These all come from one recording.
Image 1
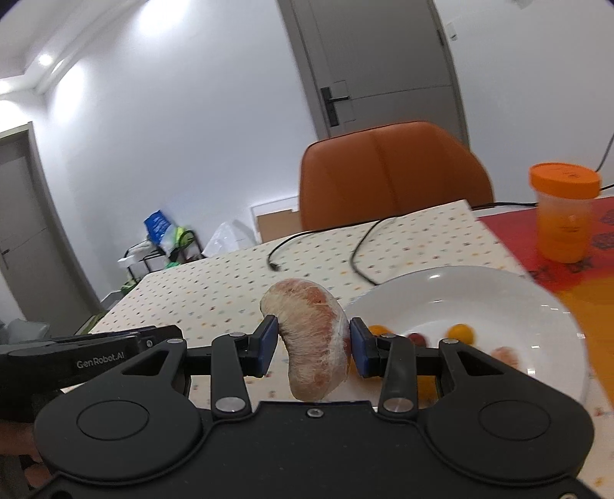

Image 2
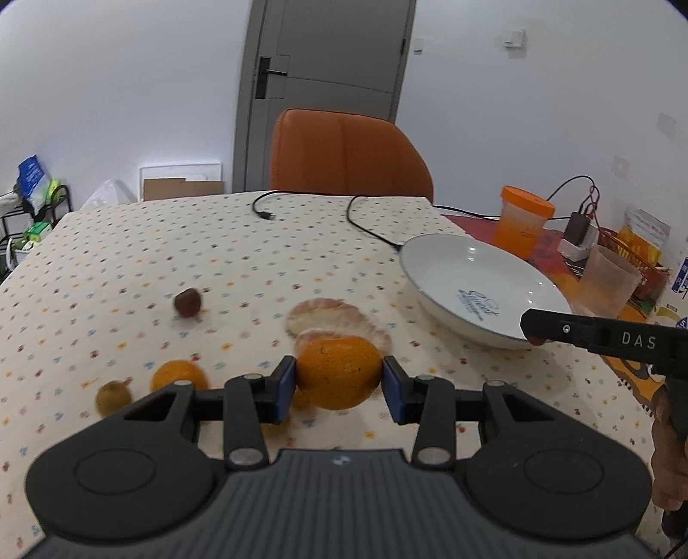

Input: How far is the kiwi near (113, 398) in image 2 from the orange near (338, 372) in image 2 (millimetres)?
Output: 137 mm
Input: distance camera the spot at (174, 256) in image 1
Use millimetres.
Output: 1771 mm
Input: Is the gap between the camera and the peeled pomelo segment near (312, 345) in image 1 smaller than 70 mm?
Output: No
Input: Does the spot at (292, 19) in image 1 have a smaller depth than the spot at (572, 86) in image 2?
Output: No
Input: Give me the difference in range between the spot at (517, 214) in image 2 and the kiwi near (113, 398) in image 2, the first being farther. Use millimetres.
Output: 308 mm
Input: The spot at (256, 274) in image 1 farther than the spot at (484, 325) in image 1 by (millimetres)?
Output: 223 mm
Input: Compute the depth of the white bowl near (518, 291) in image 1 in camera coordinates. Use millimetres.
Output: 199 mm
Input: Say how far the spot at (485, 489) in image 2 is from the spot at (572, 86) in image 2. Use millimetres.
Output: 1084 mm
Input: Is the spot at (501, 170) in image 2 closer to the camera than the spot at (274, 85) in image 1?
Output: Yes
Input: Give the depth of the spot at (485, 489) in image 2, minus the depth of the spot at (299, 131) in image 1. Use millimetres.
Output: -1490 mm
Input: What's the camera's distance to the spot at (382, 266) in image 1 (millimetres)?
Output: 357 mm
